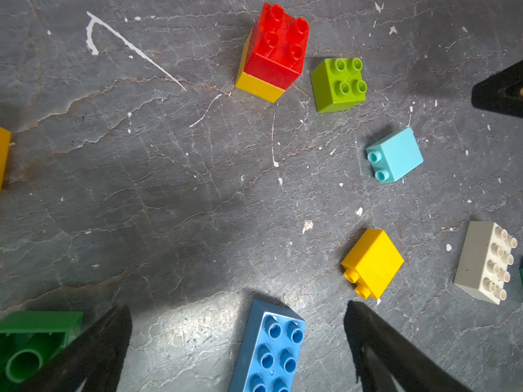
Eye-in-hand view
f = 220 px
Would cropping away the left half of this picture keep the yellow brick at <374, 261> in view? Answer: Yes
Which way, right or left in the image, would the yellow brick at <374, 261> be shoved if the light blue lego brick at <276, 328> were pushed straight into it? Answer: Right
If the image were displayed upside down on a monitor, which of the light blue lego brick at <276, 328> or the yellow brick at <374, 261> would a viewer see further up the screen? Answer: The light blue lego brick
